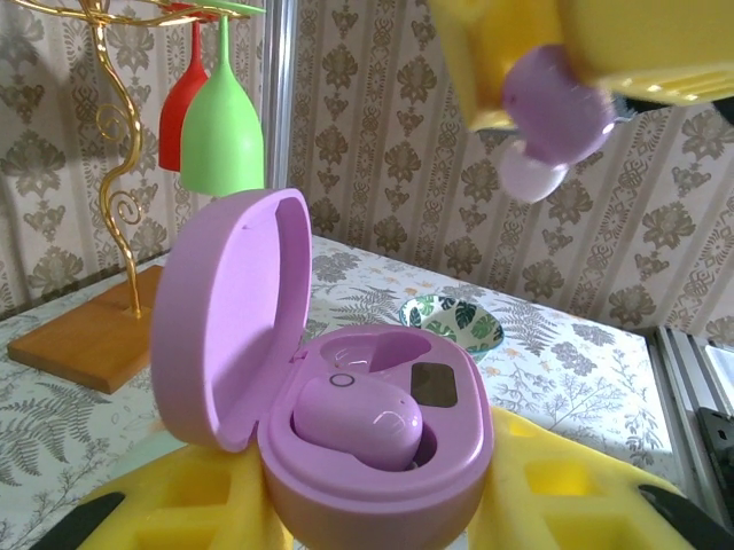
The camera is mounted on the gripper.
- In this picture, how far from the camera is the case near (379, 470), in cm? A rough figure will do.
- 6 centimeters
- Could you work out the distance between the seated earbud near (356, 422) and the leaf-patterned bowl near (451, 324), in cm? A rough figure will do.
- 52 centimeters
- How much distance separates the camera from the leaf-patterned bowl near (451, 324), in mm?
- 569 millimeters
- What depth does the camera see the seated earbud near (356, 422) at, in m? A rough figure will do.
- 0.07 meters
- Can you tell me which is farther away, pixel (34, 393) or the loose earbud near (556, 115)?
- Pixel (34, 393)
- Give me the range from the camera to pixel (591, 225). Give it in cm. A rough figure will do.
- 69 centimeters
